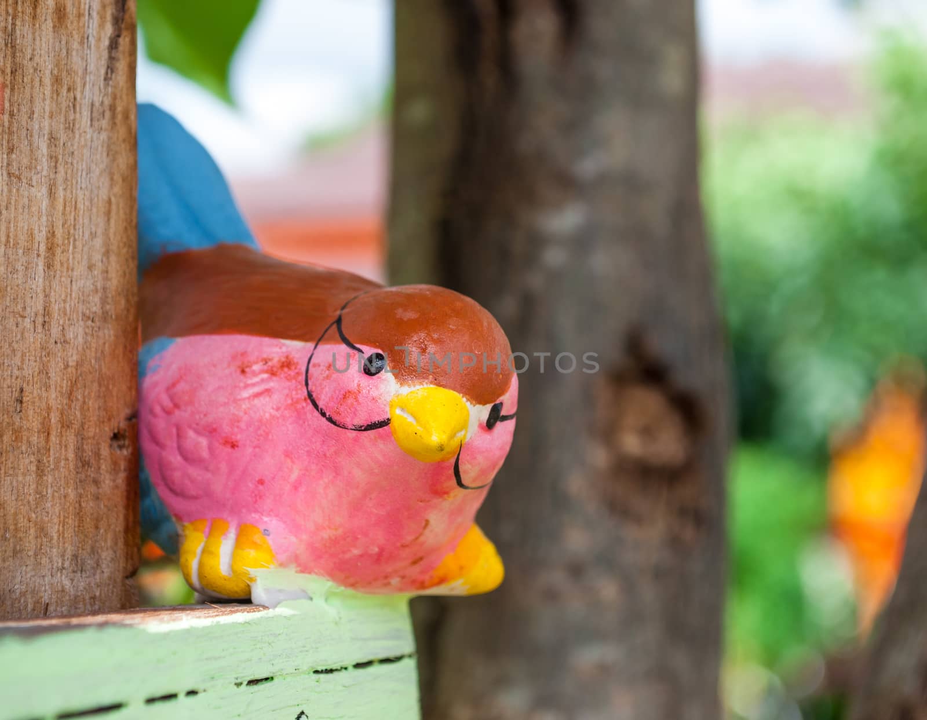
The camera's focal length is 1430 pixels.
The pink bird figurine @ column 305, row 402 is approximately 8.7 cm in width.
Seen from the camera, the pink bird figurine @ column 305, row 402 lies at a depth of 32.0 cm.
